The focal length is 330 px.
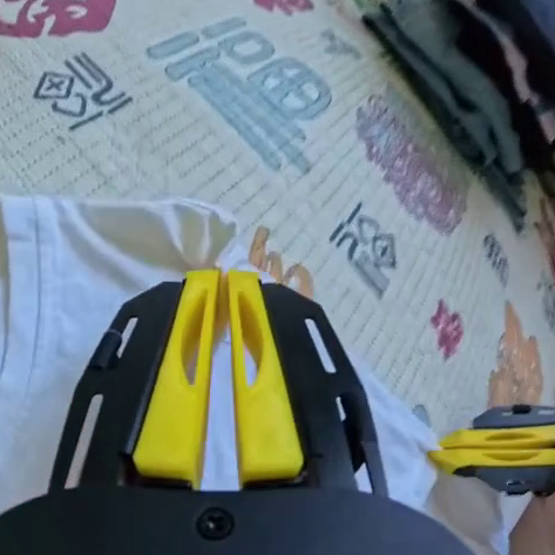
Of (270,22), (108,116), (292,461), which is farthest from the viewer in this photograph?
(270,22)

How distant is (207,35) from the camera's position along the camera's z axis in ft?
0.978

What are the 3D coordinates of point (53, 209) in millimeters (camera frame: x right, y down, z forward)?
(-145, -44, 180)

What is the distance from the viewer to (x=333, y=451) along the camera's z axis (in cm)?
6.6

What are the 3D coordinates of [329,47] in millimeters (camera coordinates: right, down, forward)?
(83, -317, 395)

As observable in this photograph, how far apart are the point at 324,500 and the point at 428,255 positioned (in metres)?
0.352

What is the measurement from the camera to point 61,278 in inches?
6.97

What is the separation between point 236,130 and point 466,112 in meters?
0.398

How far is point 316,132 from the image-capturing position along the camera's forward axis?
32.3cm

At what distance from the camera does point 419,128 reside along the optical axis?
43.5 centimetres

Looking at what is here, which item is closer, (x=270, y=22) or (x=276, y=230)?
(x=276, y=230)

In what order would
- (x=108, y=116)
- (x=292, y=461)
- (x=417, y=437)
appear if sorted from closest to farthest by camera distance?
(x=292, y=461)
(x=108, y=116)
(x=417, y=437)

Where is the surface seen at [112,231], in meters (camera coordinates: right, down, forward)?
(-0.108, -0.030, 0.198)

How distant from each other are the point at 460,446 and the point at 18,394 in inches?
14.35

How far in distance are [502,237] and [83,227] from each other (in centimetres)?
57.5

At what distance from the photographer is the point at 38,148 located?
190 millimetres

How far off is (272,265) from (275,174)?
85 mm

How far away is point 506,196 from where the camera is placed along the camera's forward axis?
1.690 ft

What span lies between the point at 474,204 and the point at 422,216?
6.12 inches

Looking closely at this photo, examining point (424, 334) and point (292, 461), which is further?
point (424, 334)

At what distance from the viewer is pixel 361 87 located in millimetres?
396

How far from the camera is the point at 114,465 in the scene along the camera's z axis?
2.21 inches
